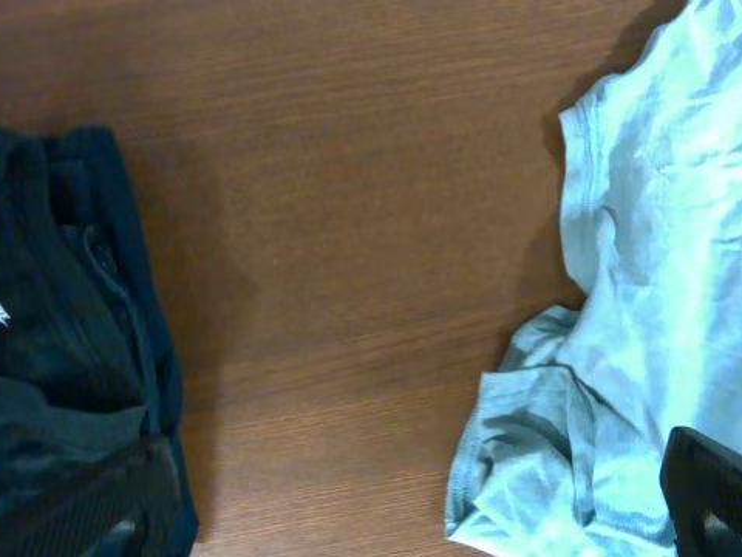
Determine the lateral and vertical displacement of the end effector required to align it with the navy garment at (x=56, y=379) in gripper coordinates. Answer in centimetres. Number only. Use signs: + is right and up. -17.1, -7.2
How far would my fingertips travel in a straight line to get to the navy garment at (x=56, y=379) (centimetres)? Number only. 21.9
